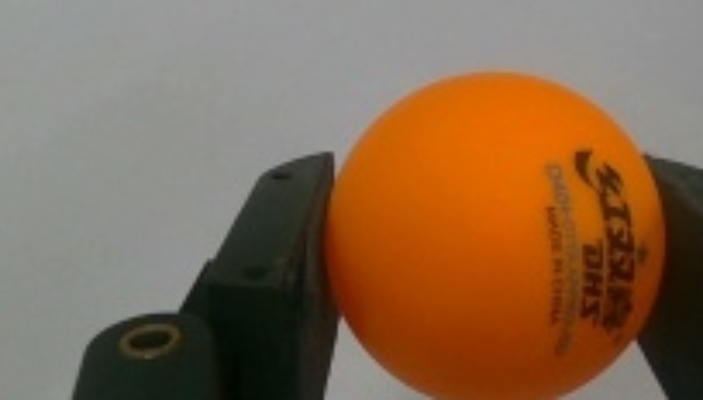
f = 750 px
Say how much deeper the spot at (353, 91) sits than the spot at (246, 346). In inches, please.
Answer:
6.8 in
Estimate how far from the lens the spot at (515, 105) is. In inches, please.
Answer:
3.5 in
The spot at (701, 350) — depth (inches)?
Answer:
3.2 in
quick check: the spot at (425, 270) or the spot at (229, 150) closer to cam?
Answer:
the spot at (425, 270)
What depth would a depth sensor at the camera report for the spot at (63, 98) (inches)?
Answer:
9.3 in
Estimate the distance that separates the spot at (63, 98) and the spot at (515, 105). In inches, please.
Answer:
7.2 in
